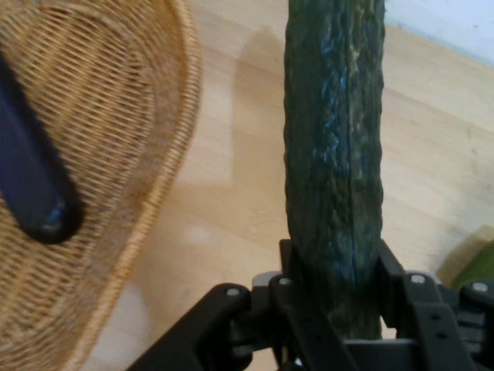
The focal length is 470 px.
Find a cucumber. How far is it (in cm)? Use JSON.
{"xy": [335, 36], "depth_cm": 14.3}
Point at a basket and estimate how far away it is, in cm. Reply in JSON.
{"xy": [106, 69], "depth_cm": 35.5}
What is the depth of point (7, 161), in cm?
32.0
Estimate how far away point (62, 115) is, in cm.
35.1
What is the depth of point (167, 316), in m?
0.34
